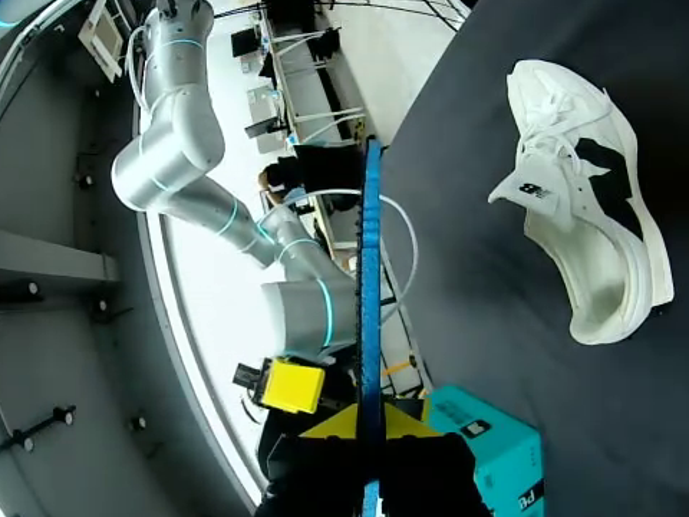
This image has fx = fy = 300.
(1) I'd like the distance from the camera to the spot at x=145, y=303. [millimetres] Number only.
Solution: 2709
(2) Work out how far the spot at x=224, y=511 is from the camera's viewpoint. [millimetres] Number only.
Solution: 2449
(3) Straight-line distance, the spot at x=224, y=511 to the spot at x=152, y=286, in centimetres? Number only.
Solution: 274.5
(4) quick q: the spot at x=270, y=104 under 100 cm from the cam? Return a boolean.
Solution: False
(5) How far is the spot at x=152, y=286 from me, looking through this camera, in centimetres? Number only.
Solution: 274.5
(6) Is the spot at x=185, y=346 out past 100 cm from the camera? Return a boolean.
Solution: True
